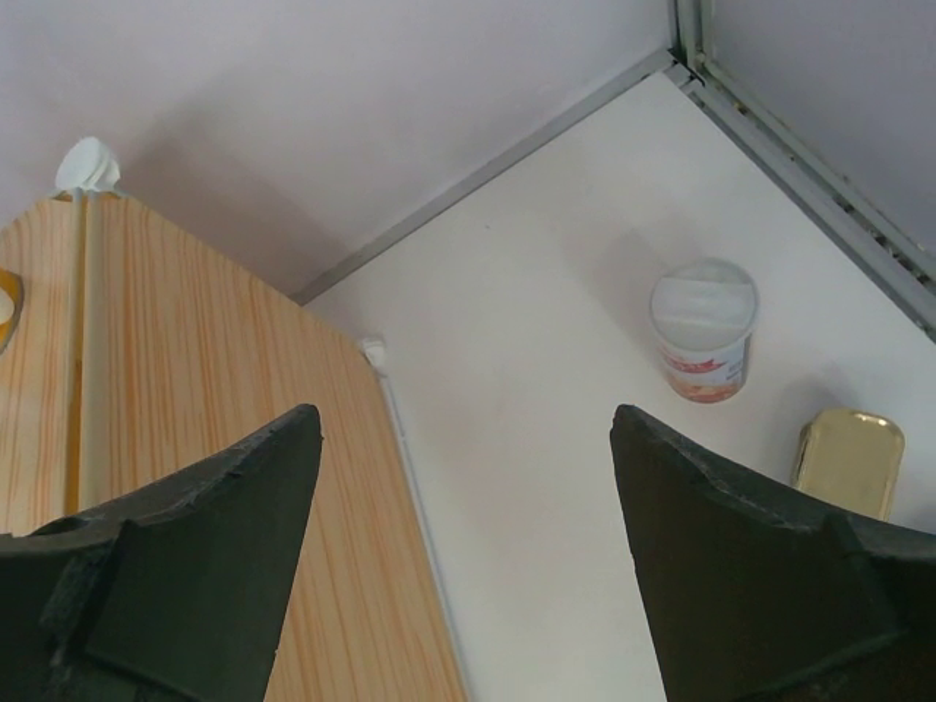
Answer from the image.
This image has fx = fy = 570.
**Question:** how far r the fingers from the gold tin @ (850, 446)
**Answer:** The fingertips are 12.6 inches from the gold tin.

